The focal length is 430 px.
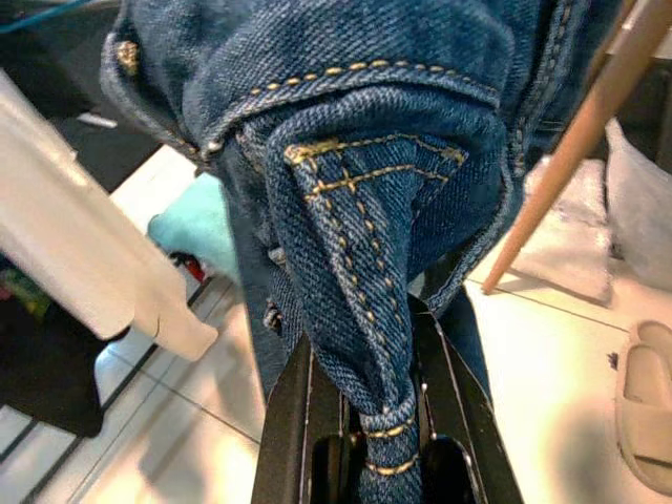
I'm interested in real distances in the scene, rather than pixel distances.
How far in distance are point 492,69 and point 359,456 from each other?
0.071 meters

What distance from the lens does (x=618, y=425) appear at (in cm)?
79.3

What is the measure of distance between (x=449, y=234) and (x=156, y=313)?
0.728 metres

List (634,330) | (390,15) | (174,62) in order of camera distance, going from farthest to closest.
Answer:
(634,330)
(174,62)
(390,15)

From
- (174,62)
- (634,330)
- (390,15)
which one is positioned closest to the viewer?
(390,15)

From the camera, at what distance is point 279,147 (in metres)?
0.067

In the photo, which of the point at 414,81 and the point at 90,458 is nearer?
the point at 414,81

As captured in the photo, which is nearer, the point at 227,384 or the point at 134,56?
the point at 134,56

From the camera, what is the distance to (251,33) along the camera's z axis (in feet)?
0.228

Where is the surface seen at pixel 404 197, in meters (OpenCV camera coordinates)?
(0.011, -0.009, 0.072)

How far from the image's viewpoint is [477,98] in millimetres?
76

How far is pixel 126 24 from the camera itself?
108 millimetres

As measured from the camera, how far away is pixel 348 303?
2.67 inches

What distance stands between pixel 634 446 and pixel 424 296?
892 millimetres

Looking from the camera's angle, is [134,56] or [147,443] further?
[147,443]

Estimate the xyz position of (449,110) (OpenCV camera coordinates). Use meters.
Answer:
(0.019, -0.024, 0.074)

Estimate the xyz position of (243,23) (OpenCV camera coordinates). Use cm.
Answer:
(-1.6, -3.8, 7.1)

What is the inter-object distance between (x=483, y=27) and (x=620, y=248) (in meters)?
1.147

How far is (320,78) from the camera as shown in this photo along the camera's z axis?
6.7 centimetres

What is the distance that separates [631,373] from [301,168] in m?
1.011

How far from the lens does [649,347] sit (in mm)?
865

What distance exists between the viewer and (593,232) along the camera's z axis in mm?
1010
